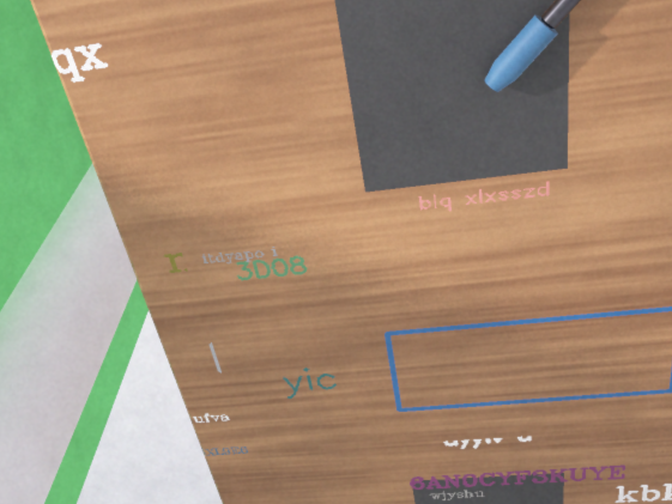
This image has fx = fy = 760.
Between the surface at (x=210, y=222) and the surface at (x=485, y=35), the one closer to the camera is the surface at (x=485, y=35).
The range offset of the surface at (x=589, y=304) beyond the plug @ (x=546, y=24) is 78 mm.
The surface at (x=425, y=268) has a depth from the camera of 327 mm.
